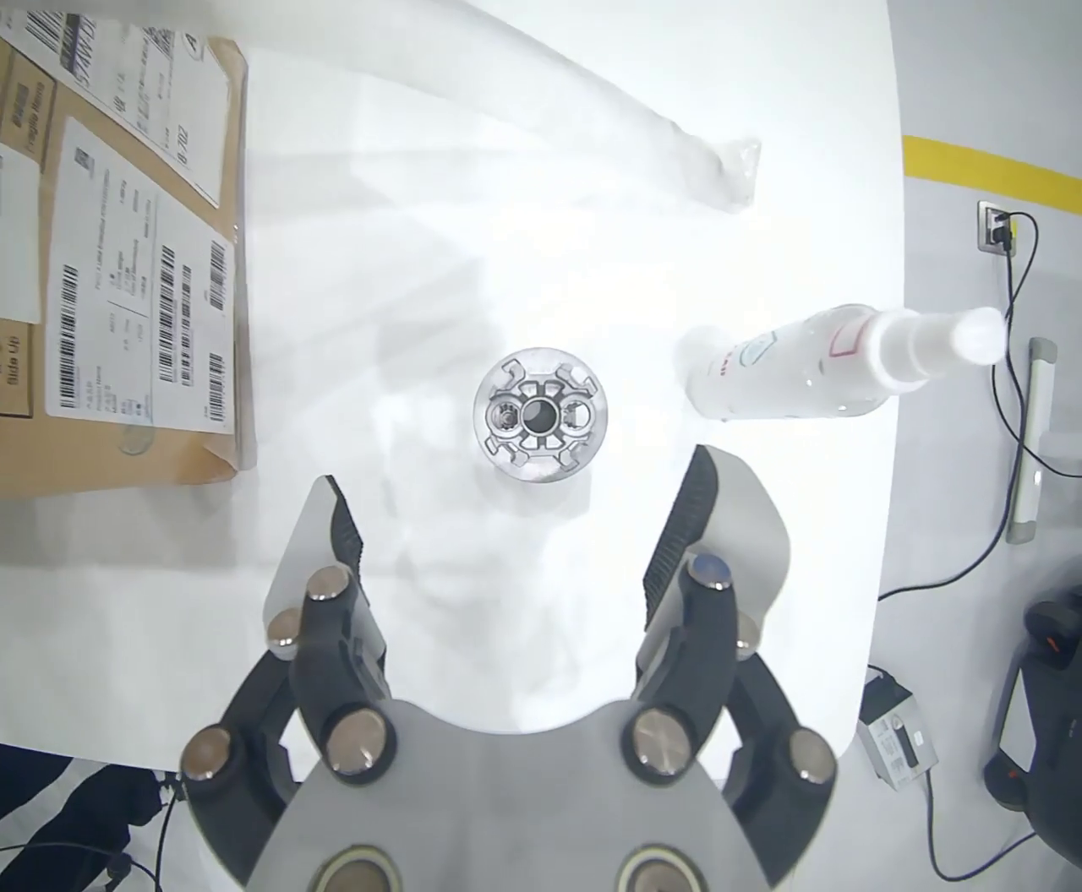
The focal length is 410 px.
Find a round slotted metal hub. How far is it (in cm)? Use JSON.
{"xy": [538, 407], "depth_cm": 17.4}
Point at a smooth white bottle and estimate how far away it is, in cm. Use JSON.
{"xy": [839, 361], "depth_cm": 12.1}
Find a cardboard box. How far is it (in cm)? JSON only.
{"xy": [140, 261], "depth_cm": 15.1}
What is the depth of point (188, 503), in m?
0.230
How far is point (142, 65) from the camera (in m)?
0.141
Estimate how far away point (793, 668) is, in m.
0.241
